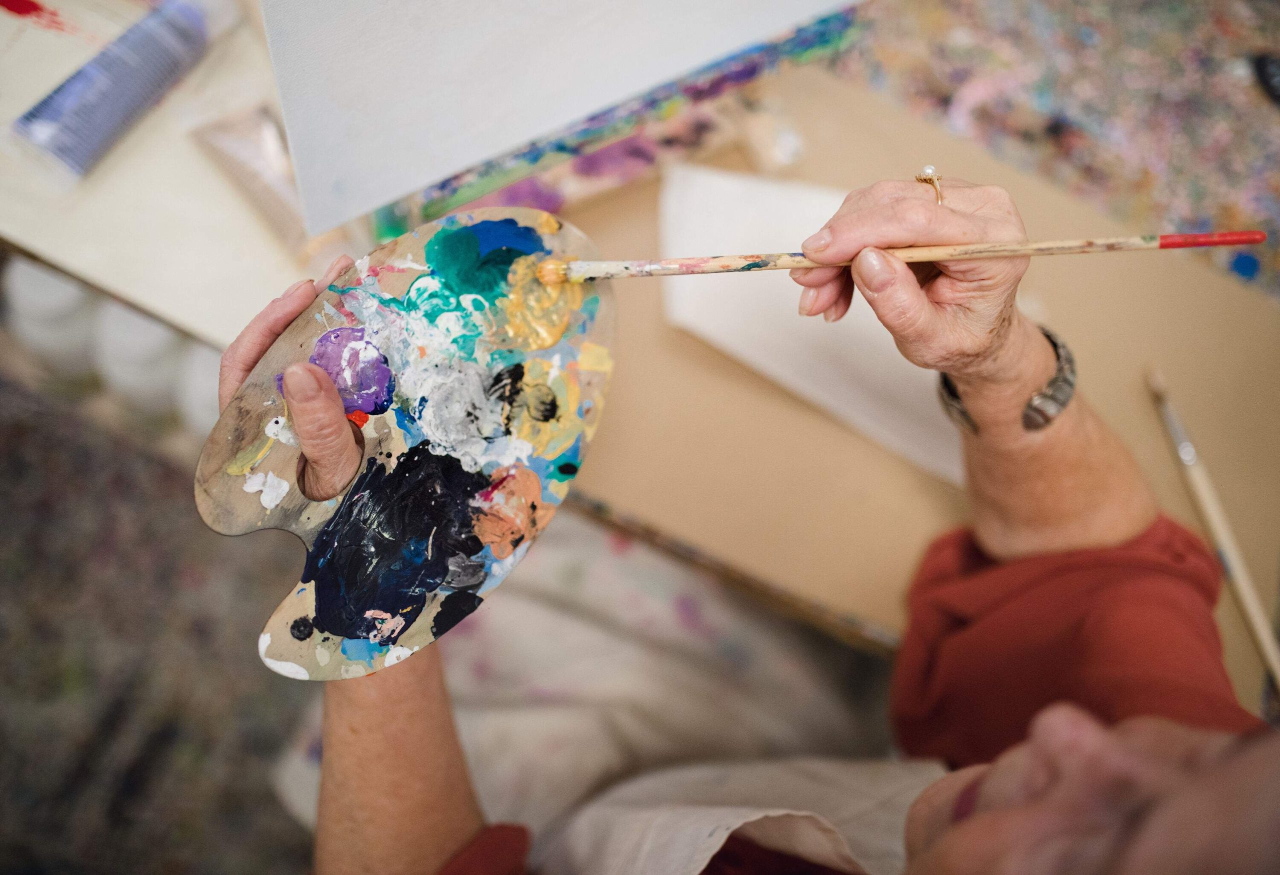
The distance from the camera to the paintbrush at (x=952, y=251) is 34.5 centimeters.
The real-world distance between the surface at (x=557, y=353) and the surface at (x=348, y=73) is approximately 15.5 centimeters.
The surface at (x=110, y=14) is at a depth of 47.2 centimeters.
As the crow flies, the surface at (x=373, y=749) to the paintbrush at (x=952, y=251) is 34.8 centimeters.
